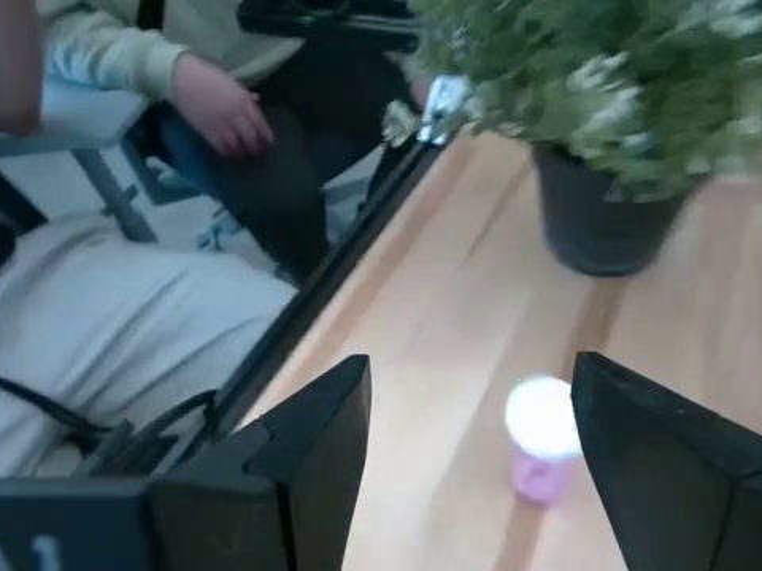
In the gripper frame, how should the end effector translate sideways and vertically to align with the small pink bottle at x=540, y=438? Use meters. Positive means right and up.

0.024, -0.043

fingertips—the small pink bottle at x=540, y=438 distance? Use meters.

0.062

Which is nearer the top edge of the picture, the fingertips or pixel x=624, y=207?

pixel x=624, y=207

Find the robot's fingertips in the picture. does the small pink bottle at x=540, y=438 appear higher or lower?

lower

